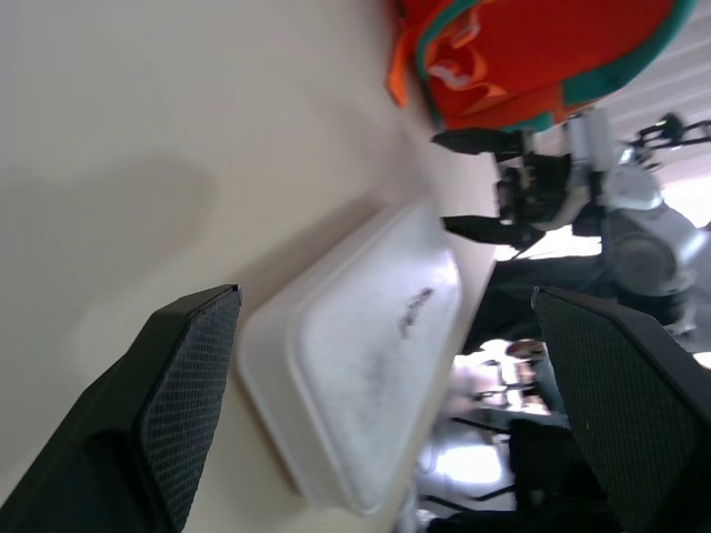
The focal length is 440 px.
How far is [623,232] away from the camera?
1.202 ft

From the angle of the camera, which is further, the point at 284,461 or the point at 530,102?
the point at 530,102

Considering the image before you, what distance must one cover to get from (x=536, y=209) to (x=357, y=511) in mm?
266

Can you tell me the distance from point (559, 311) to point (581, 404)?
2.0 cm

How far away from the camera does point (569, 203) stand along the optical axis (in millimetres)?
335

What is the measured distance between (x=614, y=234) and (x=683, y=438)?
0.367 meters

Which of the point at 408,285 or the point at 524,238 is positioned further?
the point at 524,238

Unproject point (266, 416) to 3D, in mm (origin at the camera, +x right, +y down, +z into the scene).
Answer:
(-32, 54, 160)

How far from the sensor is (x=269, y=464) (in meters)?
0.168

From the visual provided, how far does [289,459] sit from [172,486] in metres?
0.106

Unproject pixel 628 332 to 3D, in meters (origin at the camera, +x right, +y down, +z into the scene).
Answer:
(0.044, 0.010, 0.070)

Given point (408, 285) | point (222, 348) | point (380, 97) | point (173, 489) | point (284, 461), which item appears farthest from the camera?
point (380, 97)

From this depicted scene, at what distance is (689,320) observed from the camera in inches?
15.38

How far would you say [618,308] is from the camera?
7.9cm

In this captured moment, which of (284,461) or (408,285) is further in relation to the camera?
(408,285)

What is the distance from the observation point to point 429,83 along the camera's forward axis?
1.355ft

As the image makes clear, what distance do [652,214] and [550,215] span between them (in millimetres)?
100

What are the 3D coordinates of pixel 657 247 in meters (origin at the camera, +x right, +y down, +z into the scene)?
(0.251, -0.018, 0.358)

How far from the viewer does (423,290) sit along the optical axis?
10.18 inches

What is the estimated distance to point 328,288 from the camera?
0.168 m

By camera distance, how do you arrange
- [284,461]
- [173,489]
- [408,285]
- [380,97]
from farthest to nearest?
[380,97], [408,285], [284,461], [173,489]

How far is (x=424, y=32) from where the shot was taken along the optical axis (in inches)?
14.61

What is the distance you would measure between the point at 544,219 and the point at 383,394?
0.223 metres
